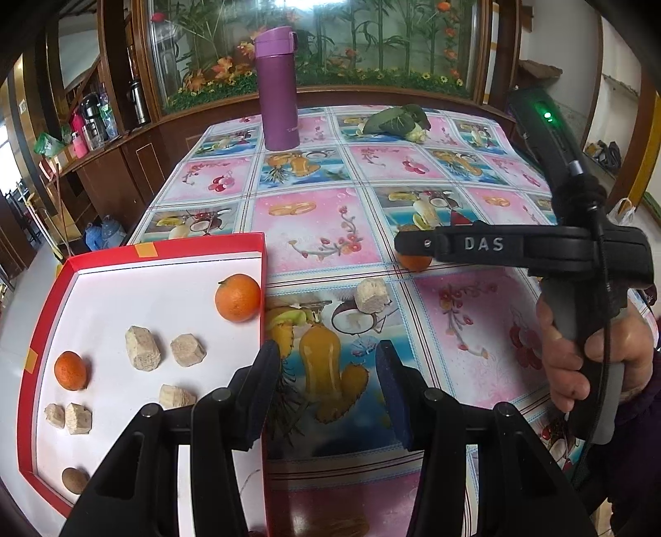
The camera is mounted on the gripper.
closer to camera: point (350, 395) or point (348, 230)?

Point (350, 395).

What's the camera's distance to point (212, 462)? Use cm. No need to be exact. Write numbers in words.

Five centimetres.

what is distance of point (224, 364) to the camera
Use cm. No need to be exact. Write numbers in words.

Sixteen centimetres.

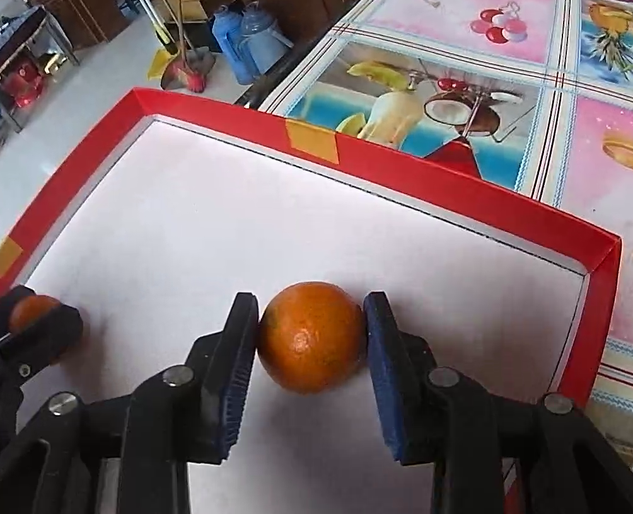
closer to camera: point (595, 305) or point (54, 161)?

Point (595, 305).

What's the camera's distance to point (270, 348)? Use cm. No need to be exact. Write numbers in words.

Eleven centimetres.

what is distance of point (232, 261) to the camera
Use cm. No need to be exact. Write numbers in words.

Sixteen centimetres.

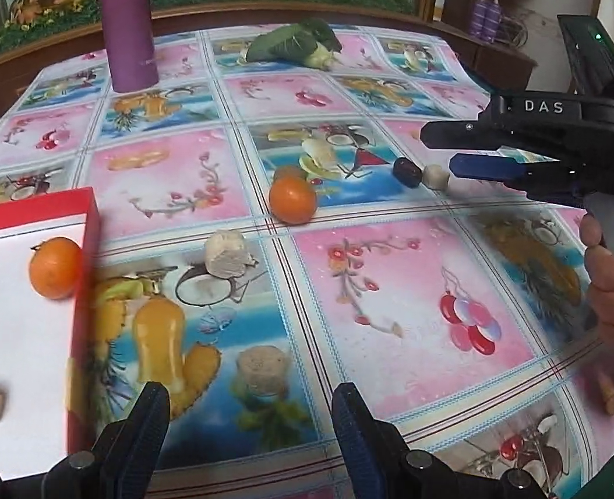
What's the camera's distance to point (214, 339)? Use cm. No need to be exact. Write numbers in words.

Seventeen centimetres.

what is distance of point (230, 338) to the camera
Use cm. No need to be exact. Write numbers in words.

Eighteen centimetres.

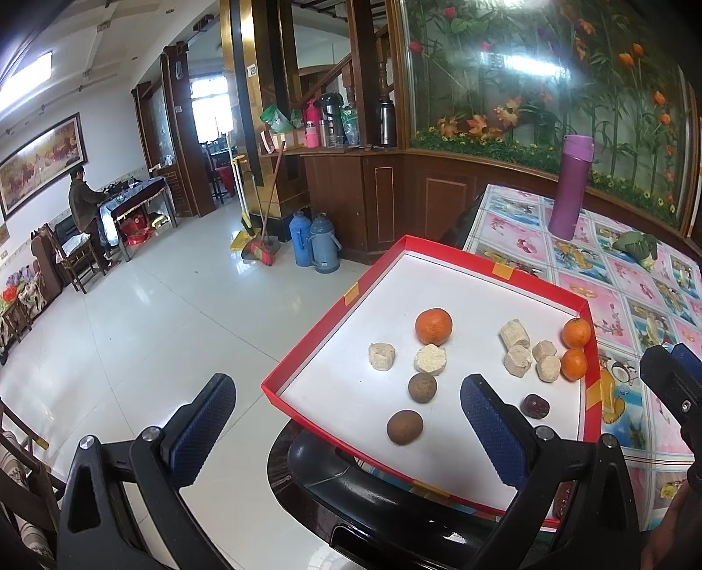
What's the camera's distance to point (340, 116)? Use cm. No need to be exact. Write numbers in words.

One hundred forty-nine centimetres.

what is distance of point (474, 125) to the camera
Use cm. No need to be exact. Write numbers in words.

One hundred seven centimetres.

